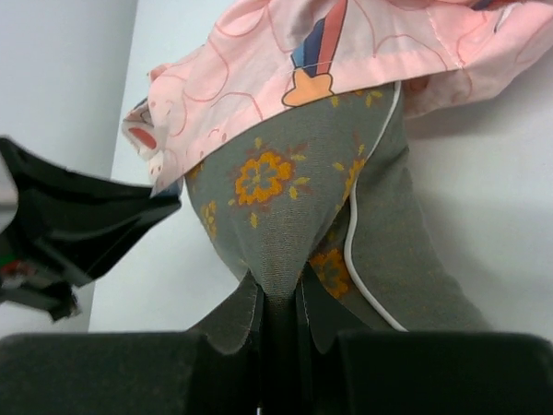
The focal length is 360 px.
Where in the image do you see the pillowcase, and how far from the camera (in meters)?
(355, 36), 0.171 meters

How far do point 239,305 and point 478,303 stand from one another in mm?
188

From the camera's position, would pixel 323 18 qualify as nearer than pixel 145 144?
Yes

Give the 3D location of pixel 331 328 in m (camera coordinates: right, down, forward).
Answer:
(0.012, 0.027, 0.078)

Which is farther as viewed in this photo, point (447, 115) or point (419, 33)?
point (447, 115)

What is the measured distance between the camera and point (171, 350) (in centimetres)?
3.5

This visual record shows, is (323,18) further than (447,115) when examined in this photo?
No

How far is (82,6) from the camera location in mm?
666

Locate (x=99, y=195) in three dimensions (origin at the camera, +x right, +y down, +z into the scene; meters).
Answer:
(-0.103, -0.006, 0.210)

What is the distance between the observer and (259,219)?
12.2 centimetres

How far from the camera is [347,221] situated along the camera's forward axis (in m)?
0.170

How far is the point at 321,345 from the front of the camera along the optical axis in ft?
0.210

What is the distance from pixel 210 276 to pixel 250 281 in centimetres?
31.6

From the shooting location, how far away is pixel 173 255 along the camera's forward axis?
18.93 inches

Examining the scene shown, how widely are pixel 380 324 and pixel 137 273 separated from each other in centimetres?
47.0

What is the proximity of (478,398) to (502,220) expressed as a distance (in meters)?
0.225

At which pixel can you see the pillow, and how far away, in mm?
(281, 211), 122 mm

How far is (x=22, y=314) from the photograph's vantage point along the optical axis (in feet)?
1.958

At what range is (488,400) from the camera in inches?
1.13
